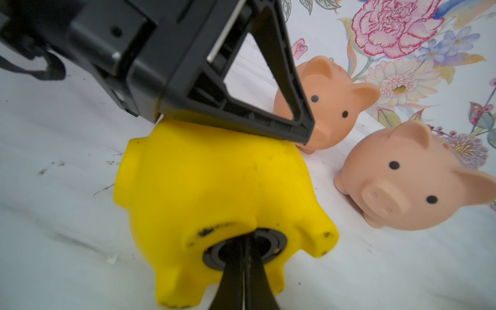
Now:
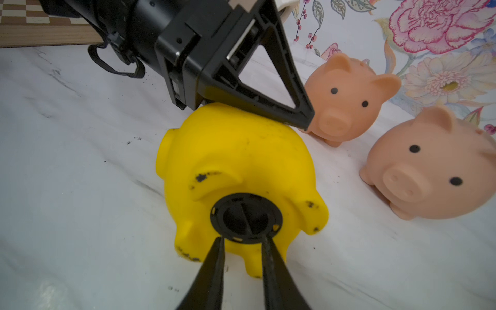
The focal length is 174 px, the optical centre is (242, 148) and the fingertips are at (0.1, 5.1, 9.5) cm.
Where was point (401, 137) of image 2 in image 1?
[378, 150]
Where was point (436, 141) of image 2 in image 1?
[414, 158]
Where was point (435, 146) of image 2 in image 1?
[413, 163]
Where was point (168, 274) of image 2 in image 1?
out of view
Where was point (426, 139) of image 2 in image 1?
[405, 155]
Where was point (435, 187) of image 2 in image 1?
[413, 205]
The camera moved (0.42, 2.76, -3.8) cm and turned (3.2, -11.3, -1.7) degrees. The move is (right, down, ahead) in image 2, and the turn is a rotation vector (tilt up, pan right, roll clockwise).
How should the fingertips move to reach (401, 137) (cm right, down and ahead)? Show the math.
Same point in image 1: (378, 150)
Lens distortion: small
Without the rotation = (378, 150) rotated by (-3.2, 11.3, 1.7) degrees = (445, 167)
Shift in x = 445 - 401 = 44 px
Pixels from centre = 445 - 242 = 203 px
Depth = (focal length · move right - pixels from centre · move ahead) / shift = (174 · 0.42 - 203 · (-3.8)) / 44 = (73.08 - (-771.4)) / 44 = 844.48 / 44 = 19.2 cm
Right of the camera = (x - centre x) · depth / focal length = (401 - 242) · 19.2 / 174 = 17.5 cm
Down from the camera = (y - centre y) · depth / focal length = (137 - 148) · 19.2 / 174 = -1.2 cm
From the fingertips = (right, down, depth) - fingertips = (17.5, -1.2, 19.2) - (0.1, 5.1, 9.5) = (17.4, -6.3, 9.7) cm
Between the fingers? no
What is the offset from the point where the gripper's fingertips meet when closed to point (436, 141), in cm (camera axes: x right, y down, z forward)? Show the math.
Same point in image 1: (414, 158)
Lens distortion: small
Without the rotation = (414, 158) rotated by (-3.2, 11.3, 1.7) degrees = (501, 179)
Shift in x = 501 - 436 = 65 px
Pixels from centre = 501 - 242 = 259 px
Depth = (focal length · move right - pixels from centre · move ahead) / shift = (174 · 0.42 - 259 · (-3.8)) / 65 = (73.08 - (-984.2)) / 65 = 1057.28 / 65 = 16.3 cm
Right of the camera = (x - centre x) · depth / focal length = (436 - 242) · 16.3 / 174 = 18.2 cm
Down from the camera = (y - centre y) · depth / focal length = (141 - 148) · 16.3 / 174 = -0.7 cm
From the fingertips = (right, down, depth) - fingertips = (18.2, -0.7, 16.3) - (0.1, 5.1, 9.5) = (18.1, -5.8, 6.8) cm
Between the fingers? no
